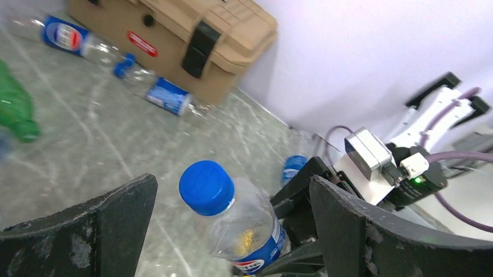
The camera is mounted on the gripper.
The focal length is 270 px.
What lateral offset separates the bottle seen at (240,230) from the gripper's fingertips?
right: 0.5 cm

How far do I shift left or right to line up with the blue cap seen at (206,185)?
left: 1.5 cm

Range to the blue cap seen at (206,185)?
15.1 cm

